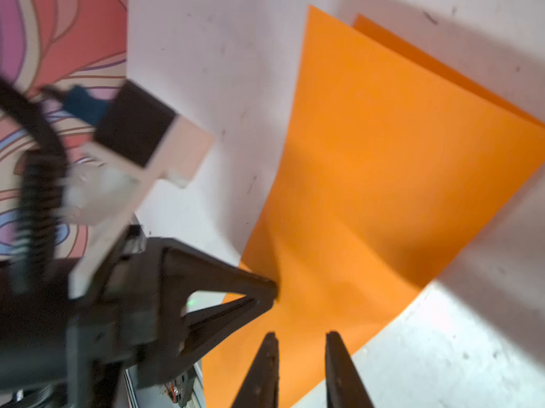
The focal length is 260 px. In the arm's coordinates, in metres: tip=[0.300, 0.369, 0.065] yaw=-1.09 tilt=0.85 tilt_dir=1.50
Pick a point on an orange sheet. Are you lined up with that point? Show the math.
Orange sheet: pixel (409, 155)
Where the gripper would land if it went straight down: (381, 300)
Offset right in the picture ≈ 0.016 m
Offset up in the picture ≈ 0.066 m
Picture right, in the arm's axes = (cos(yaw), sin(yaw)) = (cos(-1.09), sin(-1.09)) = (0.462, -0.887)
Picture up, in the arm's axes = (-sin(yaw), cos(yaw)) = (0.887, 0.462)
Move = offset right × picture right + offset up × picture up = 0.016 × (0.462, -0.887) + 0.066 × (0.887, 0.462) = (0.066, 0.016) m
Goal = tip + move = (0.300, 0.369) + (0.066, 0.016) = (0.366, 0.385) m
Length of the move = √(0.066² + 0.016²) = 0.068 m
Lined up (within 0.02 m)? 0.068 ≥ 0.02, so no
